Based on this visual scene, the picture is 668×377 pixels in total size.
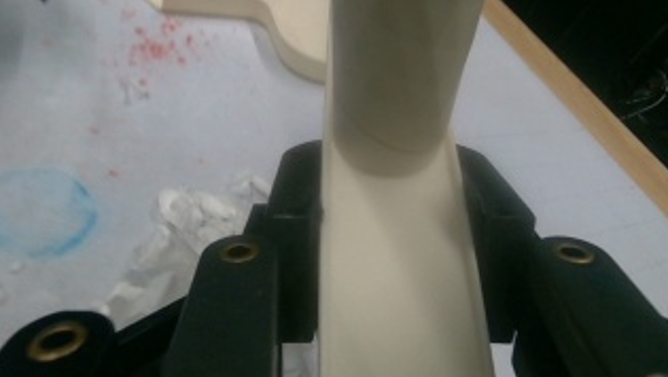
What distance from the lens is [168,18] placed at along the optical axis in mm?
302

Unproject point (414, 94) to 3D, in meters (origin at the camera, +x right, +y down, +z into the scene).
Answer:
(0.015, -0.018, 0.085)

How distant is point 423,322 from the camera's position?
77 mm

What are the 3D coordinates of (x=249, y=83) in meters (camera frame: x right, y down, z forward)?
(-0.053, -0.065, 0.284)

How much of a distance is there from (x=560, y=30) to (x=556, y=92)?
1.020m

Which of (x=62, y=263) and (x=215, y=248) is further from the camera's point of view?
(x=62, y=263)

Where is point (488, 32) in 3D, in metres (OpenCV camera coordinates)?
(0.150, -0.151, 0.437)

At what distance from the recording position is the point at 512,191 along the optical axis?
0.089 meters

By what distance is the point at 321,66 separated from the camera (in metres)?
0.291

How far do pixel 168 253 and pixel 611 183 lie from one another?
0.308 m

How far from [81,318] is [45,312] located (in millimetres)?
131

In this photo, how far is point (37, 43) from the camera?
0.254m

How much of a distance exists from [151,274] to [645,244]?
30.2 cm

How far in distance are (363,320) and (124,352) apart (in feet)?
0.119

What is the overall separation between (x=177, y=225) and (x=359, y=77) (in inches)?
5.81

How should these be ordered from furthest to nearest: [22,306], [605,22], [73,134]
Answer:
[605,22], [73,134], [22,306]

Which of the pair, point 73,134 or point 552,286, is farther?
point 73,134

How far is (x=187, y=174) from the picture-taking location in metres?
0.228

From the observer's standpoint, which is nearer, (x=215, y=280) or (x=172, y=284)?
(x=215, y=280)

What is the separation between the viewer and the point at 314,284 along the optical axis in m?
0.083

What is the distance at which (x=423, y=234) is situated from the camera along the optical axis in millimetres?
86

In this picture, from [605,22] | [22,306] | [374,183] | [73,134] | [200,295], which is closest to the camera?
[200,295]

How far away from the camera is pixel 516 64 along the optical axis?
16.17 inches
